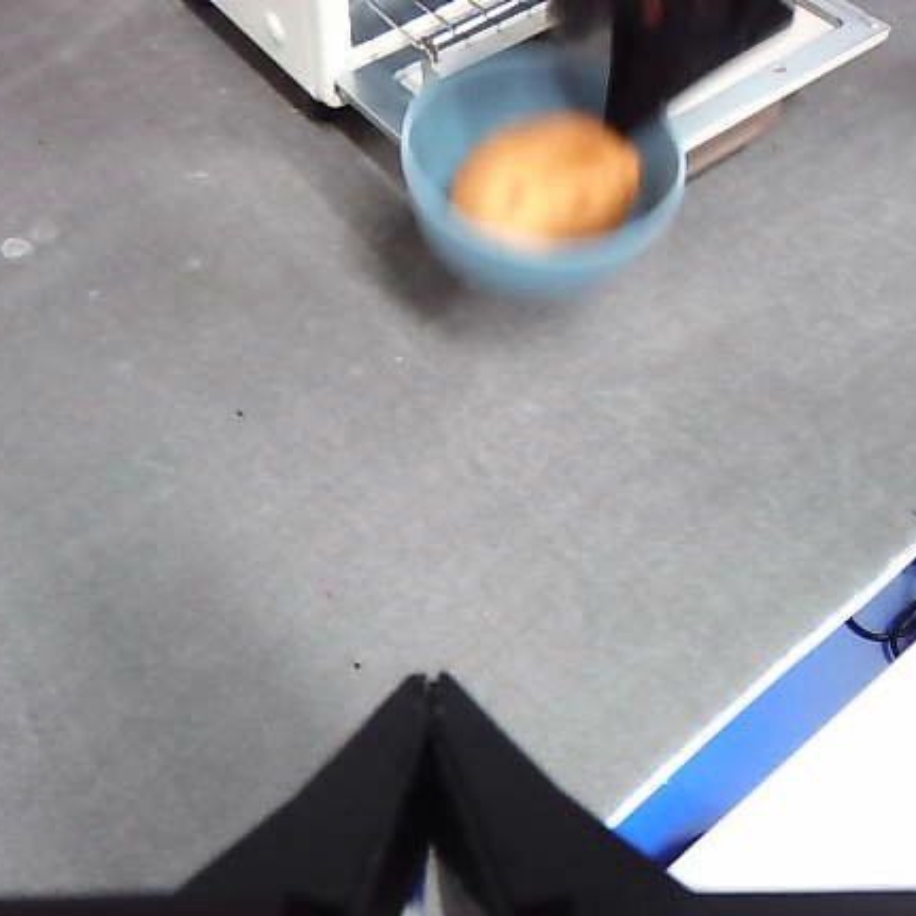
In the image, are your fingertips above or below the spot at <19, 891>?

Above

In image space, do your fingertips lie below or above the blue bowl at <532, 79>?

Below

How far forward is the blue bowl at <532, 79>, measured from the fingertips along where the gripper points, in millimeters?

Approximately 400 mm

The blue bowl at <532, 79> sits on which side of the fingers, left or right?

Right

